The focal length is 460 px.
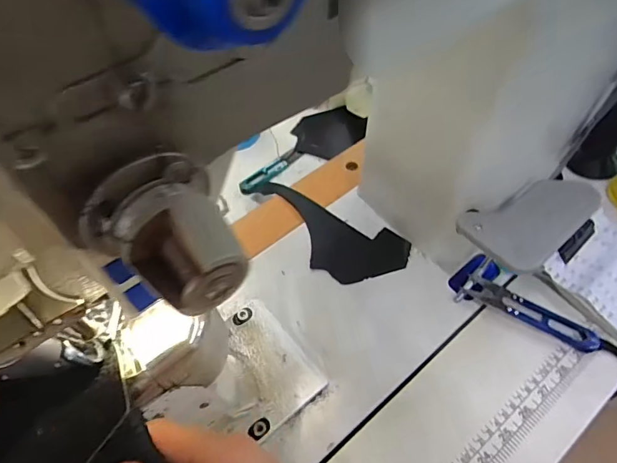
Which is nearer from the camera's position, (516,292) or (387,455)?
(387,455)

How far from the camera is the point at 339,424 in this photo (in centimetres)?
37.1

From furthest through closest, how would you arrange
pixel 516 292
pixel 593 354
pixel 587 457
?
pixel 587 457, pixel 516 292, pixel 593 354

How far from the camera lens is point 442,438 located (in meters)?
0.358

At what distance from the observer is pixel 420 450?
0.353m

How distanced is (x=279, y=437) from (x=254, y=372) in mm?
54

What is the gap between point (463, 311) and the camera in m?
0.424

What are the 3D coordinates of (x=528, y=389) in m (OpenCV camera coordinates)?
(0.186, 0.134, 0.378)

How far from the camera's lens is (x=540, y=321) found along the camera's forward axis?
40.5 cm

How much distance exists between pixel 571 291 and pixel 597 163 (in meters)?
0.204

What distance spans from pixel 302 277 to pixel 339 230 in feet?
0.211

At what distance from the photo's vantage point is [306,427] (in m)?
0.370

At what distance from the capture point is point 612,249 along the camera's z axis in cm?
43.3

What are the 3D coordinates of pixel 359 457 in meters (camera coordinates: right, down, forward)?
(0.040, 0.177, 0.357)

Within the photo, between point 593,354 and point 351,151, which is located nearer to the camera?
point 593,354

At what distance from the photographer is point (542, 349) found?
39.4 cm

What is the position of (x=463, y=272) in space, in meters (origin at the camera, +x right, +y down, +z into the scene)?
(0.152, 0.040, 0.443)

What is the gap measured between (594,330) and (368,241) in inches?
8.88

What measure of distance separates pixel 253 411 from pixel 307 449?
0.052 m

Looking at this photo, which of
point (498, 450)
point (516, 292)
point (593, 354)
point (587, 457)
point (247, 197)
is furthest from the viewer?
point (587, 457)

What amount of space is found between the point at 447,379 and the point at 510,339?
72 millimetres

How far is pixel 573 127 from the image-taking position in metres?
0.375

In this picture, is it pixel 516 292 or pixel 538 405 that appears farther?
pixel 516 292
